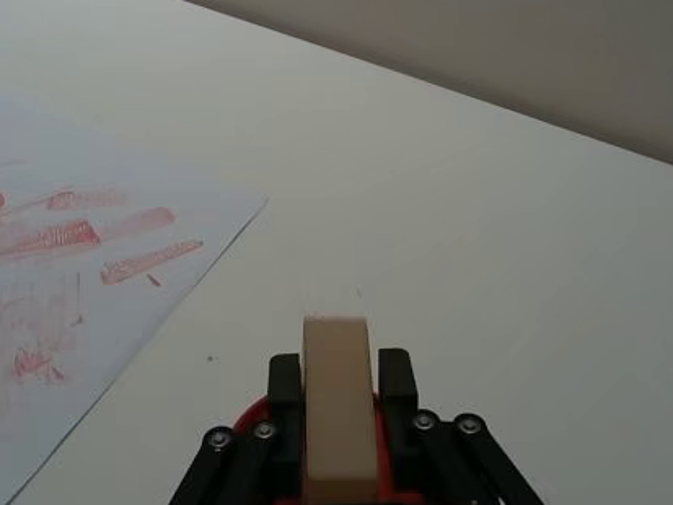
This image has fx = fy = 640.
**If I'm looking through this camera, how far away is point (396, 12) in centimetres? Digits only.**
36.2

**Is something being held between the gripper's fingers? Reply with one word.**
Yes

**i need the depth for point (546, 483)
Give it in centimetres. Digits only.**
21.8

**How much distance separates the camera from the point at (338, 406) in centimetres? Digits only.**
15.7

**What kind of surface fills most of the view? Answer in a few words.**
A plain white tabletop

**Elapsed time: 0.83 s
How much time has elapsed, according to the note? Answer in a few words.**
0.83 s

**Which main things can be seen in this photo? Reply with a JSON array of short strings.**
["tan block", "black gripper", "sheet of paper with red marks", "white table"]

